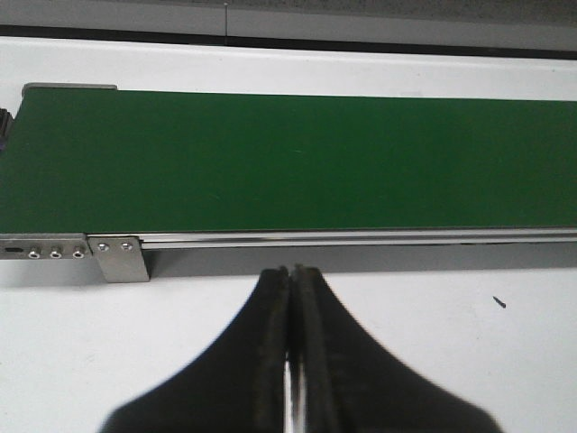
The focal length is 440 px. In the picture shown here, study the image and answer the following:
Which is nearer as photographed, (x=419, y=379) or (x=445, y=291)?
(x=419, y=379)

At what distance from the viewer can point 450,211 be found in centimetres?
35.0

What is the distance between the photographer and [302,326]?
0.308 ft

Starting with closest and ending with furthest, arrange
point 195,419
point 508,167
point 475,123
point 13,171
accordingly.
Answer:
point 195,419, point 13,171, point 508,167, point 475,123

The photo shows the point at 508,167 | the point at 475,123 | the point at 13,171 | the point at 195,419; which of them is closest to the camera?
the point at 195,419

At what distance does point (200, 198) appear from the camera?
335mm

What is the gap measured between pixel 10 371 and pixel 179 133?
213 millimetres

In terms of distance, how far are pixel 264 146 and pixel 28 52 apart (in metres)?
0.336

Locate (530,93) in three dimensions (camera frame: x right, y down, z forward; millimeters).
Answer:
(306, -131, 566)

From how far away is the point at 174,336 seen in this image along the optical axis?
34.0cm

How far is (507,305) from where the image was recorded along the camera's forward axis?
1.263 feet

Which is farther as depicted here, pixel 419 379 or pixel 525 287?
pixel 525 287

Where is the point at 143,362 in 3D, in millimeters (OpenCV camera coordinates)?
(-107, 122, 328)

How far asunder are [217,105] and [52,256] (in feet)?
0.597

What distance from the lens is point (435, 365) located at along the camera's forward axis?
347 millimetres

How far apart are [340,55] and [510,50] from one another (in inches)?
9.45

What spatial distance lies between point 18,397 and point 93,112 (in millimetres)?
222

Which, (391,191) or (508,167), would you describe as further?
(508,167)

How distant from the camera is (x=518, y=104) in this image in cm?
43.9

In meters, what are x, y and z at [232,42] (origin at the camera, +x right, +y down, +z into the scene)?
(-0.072, -0.195, 0.563)

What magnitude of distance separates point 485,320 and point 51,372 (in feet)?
1.113

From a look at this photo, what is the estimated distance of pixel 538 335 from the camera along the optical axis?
371mm

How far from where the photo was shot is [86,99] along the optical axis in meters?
0.383
